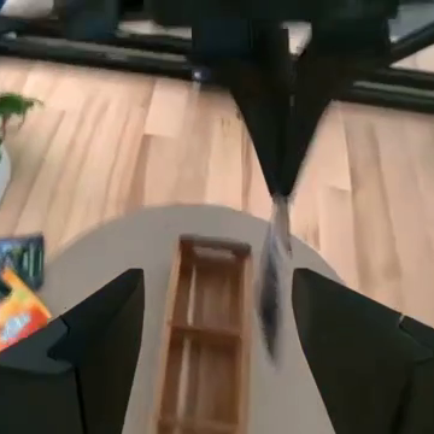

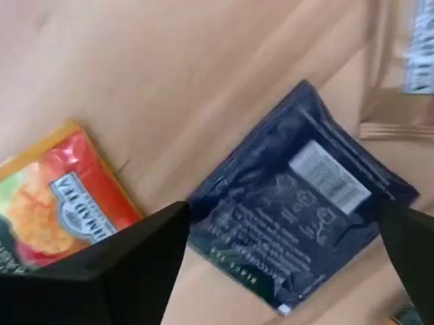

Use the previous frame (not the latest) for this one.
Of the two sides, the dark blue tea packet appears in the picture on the left.
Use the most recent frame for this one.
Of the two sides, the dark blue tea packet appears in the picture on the right.
